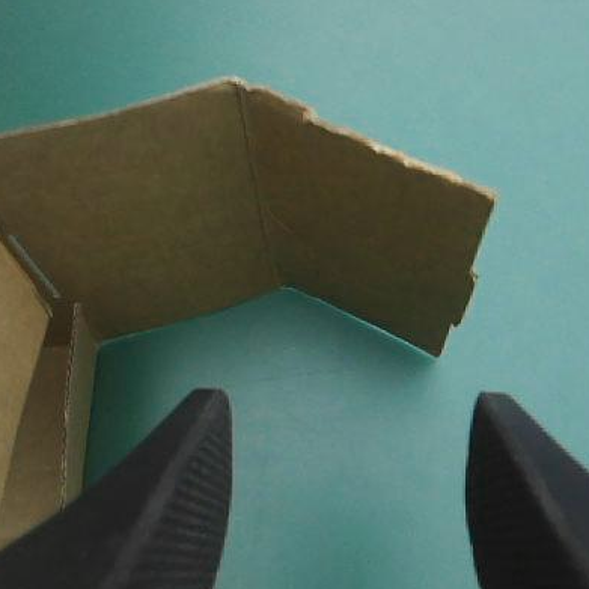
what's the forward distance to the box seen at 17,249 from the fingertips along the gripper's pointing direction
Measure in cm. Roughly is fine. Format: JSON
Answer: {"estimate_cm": 20}
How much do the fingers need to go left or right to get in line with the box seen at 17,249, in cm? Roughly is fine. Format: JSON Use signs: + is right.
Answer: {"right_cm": -14}
